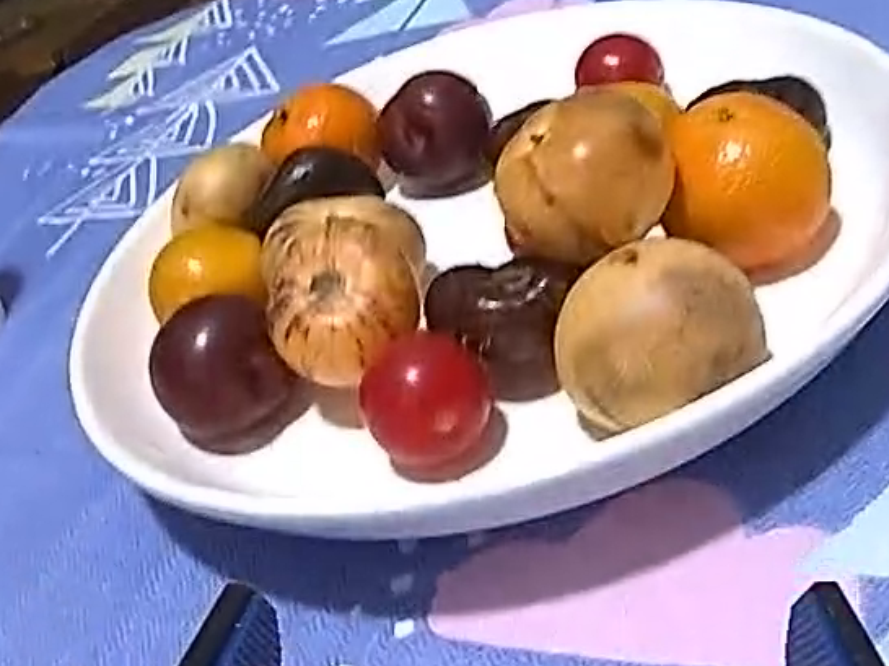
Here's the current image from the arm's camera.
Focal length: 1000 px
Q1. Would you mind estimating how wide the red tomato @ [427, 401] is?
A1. That'd be about 2.9 cm.

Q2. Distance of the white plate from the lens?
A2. 27.9 cm.

